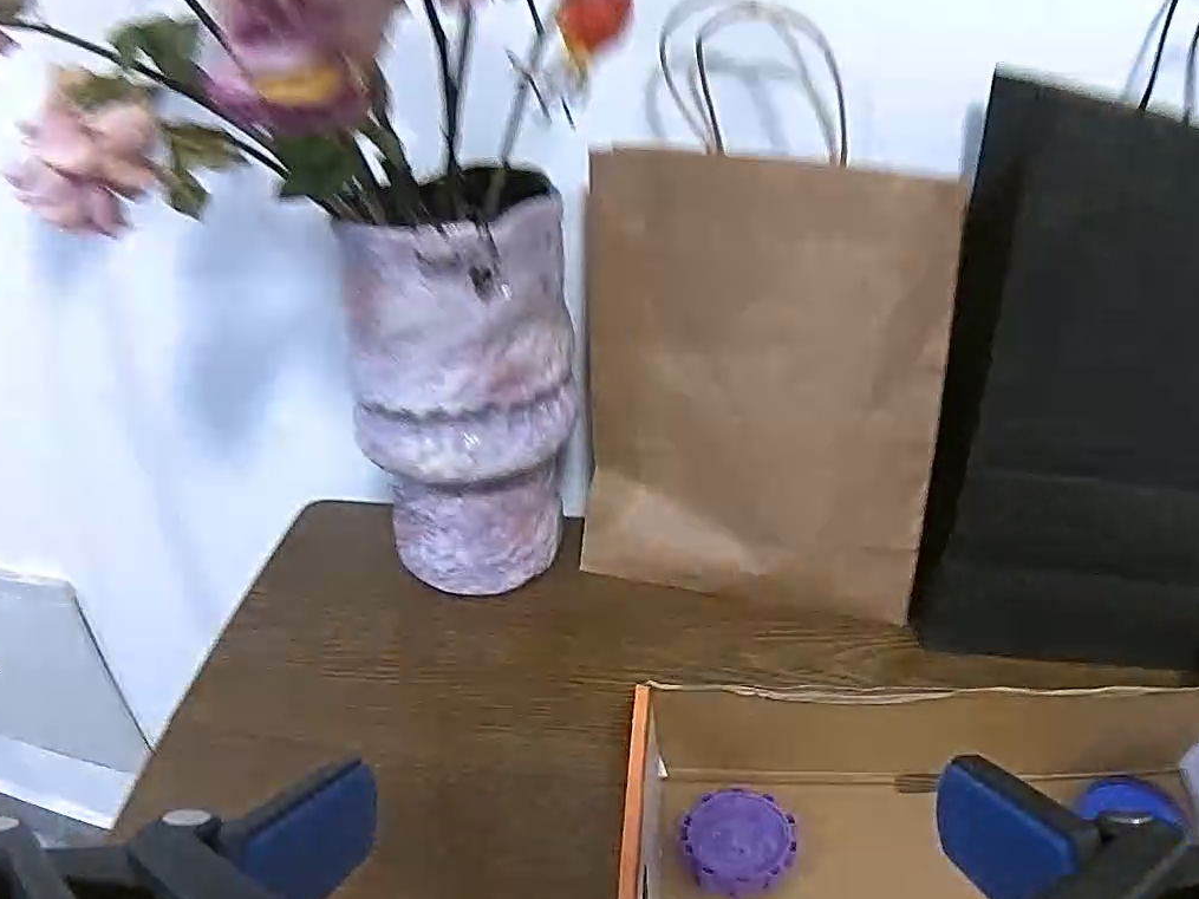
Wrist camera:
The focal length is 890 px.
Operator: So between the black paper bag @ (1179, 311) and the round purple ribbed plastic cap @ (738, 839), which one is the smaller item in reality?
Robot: the round purple ribbed plastic cap
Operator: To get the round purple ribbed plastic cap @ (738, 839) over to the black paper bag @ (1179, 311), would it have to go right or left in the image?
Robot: right
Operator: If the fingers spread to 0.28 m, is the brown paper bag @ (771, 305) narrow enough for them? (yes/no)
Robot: yes
